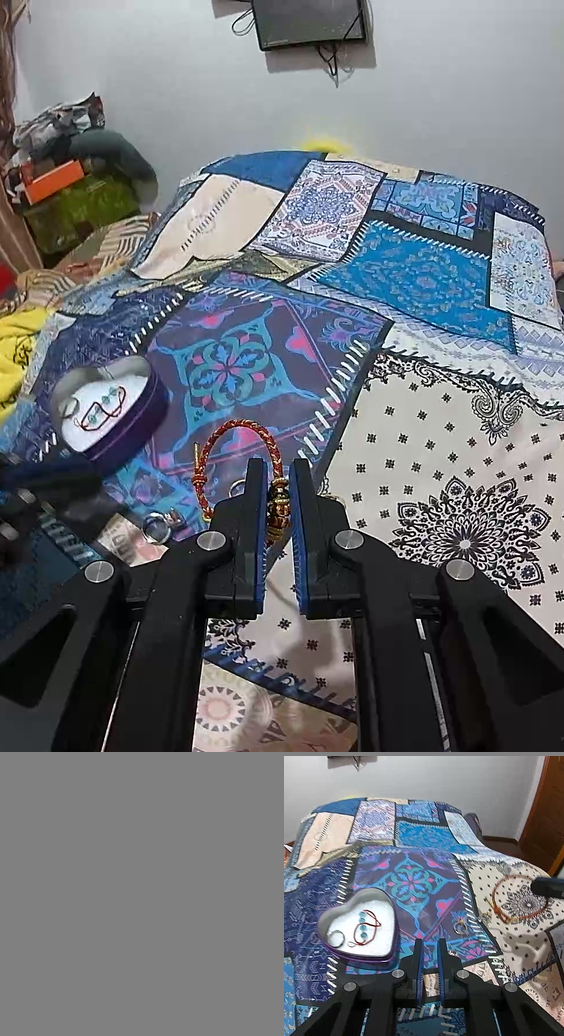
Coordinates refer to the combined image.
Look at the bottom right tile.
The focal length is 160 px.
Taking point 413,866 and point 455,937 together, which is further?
point 413,866

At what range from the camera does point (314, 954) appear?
5.95 inches

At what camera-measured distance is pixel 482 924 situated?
228 mm

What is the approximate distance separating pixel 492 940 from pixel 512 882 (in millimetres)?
164

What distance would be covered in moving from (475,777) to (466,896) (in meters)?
1.556

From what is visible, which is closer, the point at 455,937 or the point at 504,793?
the point at 455,937

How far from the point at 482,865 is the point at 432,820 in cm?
41.7

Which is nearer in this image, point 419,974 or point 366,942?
point 419,974

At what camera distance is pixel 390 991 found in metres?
0.066

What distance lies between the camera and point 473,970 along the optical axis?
16.6 centimetres

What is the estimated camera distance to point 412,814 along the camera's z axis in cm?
60.6

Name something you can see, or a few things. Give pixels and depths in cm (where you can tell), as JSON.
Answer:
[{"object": "gold ring", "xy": [460, 927]}, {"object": "heart-shaped tin", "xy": [358, 930], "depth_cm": 16.3}, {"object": "silver ring", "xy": [337, 936]}, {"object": "wooden door", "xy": [558, 804]}]

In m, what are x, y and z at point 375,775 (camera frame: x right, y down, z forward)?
(-0.415, -1.007, 0.965)

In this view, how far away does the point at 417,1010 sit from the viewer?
0.401 feet

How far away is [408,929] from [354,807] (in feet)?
2.066

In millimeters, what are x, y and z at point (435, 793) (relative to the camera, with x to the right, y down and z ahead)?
(89, -966, 1237)

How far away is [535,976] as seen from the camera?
160 millimetres

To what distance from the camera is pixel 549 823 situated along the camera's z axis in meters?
1.256
